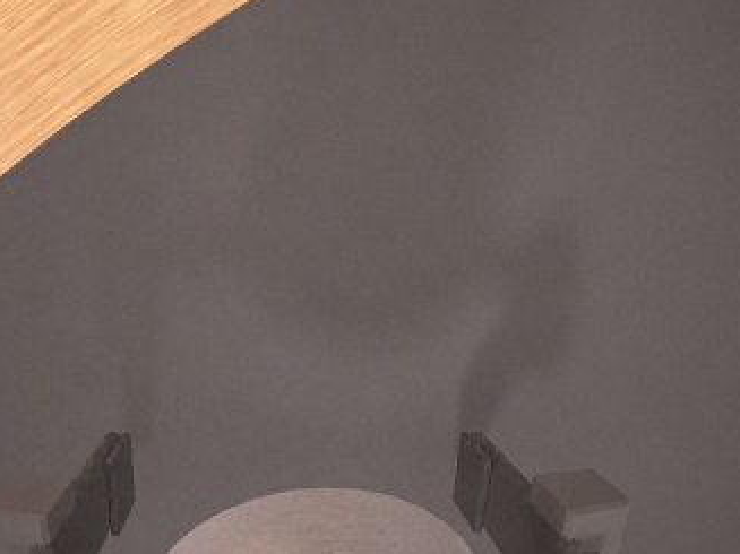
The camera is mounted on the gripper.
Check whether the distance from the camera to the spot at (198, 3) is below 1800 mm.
yes
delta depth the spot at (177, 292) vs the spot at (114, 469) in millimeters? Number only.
36
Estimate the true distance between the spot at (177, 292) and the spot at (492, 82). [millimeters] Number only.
120
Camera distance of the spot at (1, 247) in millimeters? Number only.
164
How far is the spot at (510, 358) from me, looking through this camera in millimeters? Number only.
191
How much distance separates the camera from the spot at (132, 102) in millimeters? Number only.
166
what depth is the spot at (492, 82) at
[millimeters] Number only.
182
